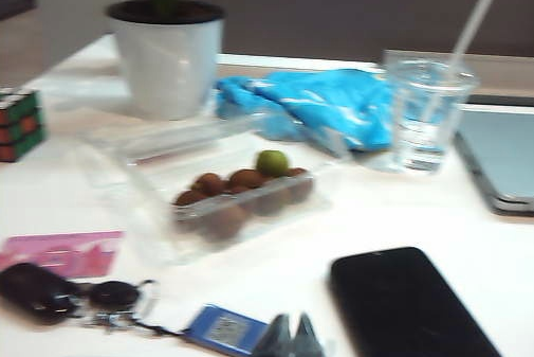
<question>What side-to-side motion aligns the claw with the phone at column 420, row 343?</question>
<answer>2.3 inches to the right</answer>
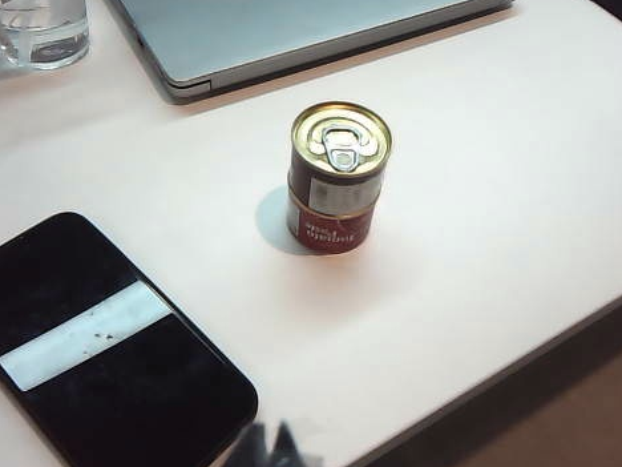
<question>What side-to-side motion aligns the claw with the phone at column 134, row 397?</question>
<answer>3.3 inches to the left</answer>
